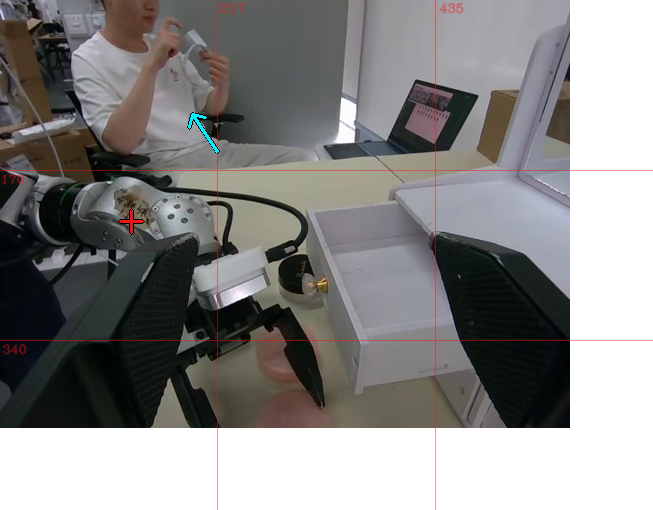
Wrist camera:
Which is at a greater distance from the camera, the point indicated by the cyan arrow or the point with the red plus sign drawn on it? Probably the point indicated by the cyan arrow.
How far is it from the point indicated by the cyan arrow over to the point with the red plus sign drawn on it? About 103.0 cm, straight-line.
